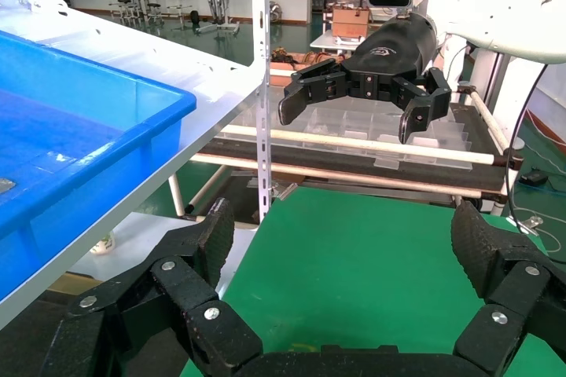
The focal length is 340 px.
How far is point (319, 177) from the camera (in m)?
1.170
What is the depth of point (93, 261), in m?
0.766
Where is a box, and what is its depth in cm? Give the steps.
Pixel: (349, 19)
Endpoints: (332, 23), (368, 23)
Size in the image = 368 - 332 = 36 px
Physical size ~ 30.6 cm
Distance = focal length * physical size / size in the image = 340 * 30.6 / 36 = 289.0 cm
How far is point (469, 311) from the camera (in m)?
0.589
